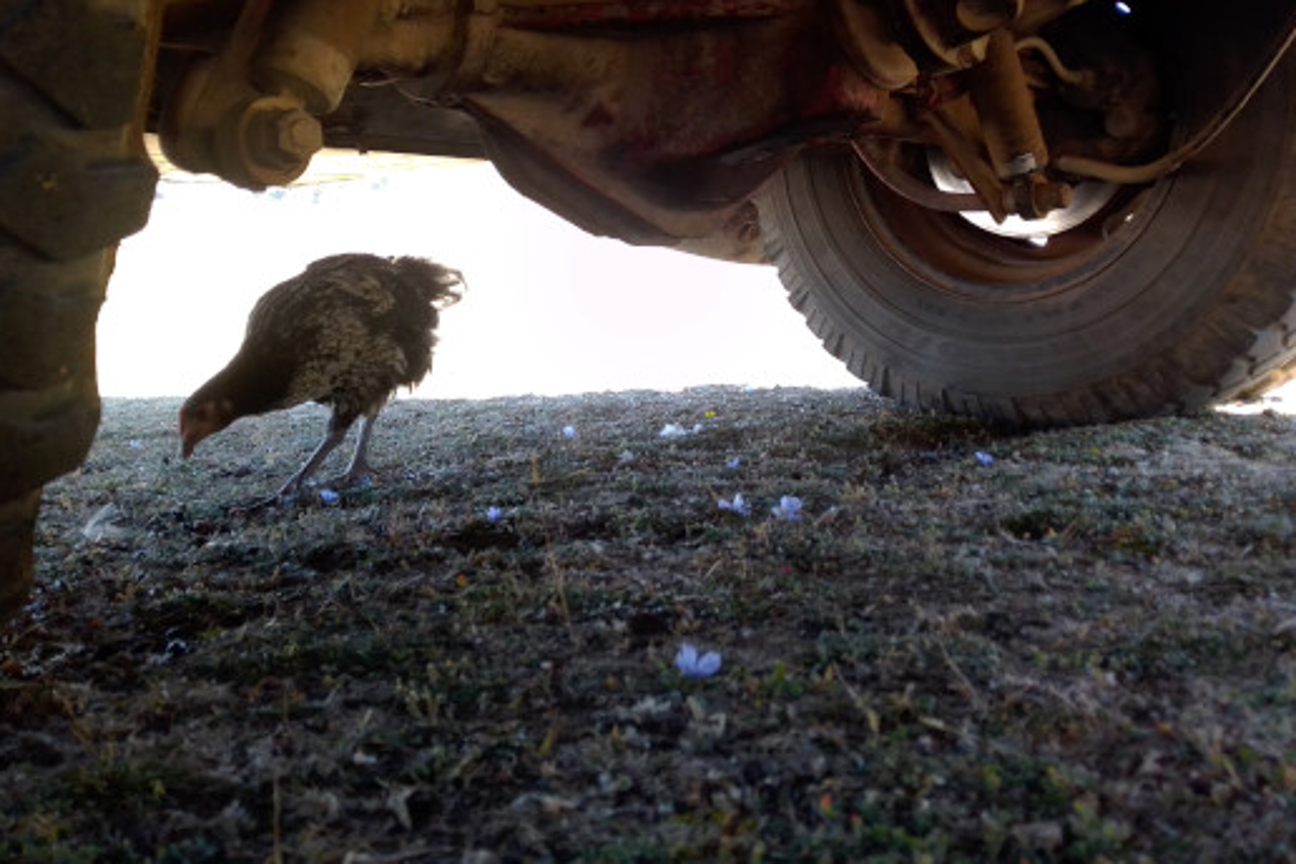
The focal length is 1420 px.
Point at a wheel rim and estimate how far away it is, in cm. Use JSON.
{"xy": [995, 249], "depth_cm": 186.0}
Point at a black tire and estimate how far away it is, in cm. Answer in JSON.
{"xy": [1131, 262], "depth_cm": 161.1}
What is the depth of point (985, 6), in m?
1.28
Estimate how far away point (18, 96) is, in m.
0.87
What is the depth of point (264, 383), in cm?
212.7
